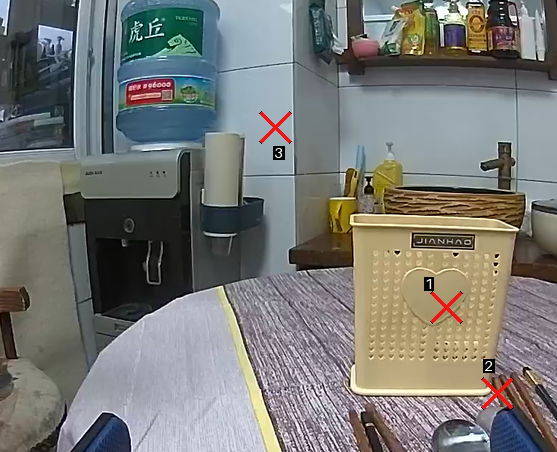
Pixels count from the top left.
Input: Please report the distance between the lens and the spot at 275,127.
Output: 1140mm
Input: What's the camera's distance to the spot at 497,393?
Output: 348mm
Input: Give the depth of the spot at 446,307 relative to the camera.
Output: 345mm
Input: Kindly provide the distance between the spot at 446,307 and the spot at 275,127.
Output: 870mm
